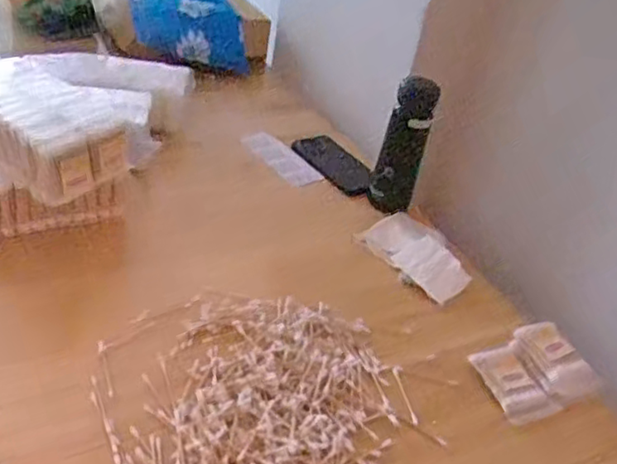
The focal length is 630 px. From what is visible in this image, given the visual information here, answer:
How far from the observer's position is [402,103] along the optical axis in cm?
80.0

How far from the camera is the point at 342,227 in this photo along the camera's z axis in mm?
829

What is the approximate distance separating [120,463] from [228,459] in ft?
0.297

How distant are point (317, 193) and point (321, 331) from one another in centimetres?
26.7

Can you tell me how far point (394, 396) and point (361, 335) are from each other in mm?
79

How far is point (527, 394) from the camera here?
0.626 m

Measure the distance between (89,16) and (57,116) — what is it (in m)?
0.614

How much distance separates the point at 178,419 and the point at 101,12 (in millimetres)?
939

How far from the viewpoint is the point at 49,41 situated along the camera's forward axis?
1.188m

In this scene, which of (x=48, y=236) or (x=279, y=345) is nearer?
(x=279, y=345)

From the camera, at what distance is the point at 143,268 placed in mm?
751

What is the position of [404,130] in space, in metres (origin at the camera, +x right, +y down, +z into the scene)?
(0.123, -0.130, 0.809)

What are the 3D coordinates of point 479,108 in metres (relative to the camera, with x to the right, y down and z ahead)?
(0.224, -0.161, 0.825)

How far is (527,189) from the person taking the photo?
2.489 ft

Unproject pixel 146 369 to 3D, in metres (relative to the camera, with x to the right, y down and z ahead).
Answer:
(-0.156, 0.132, 0.606)

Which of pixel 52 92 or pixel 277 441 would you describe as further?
pixel 52 92

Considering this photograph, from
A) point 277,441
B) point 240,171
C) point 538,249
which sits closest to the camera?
point 277,441

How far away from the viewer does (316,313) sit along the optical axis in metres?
0.691

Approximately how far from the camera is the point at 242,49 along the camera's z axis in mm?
1162

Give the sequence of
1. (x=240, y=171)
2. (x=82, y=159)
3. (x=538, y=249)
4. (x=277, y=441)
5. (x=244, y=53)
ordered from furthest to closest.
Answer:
(x=244, y=53) → (x=240, y=171) → (x=538, y=249) → (x=82, y=159) → (x=277, y=441)

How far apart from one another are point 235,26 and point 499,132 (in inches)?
23.13

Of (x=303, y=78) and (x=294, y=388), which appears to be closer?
(x=294, y=388)

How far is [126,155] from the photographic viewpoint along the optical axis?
0.730 m
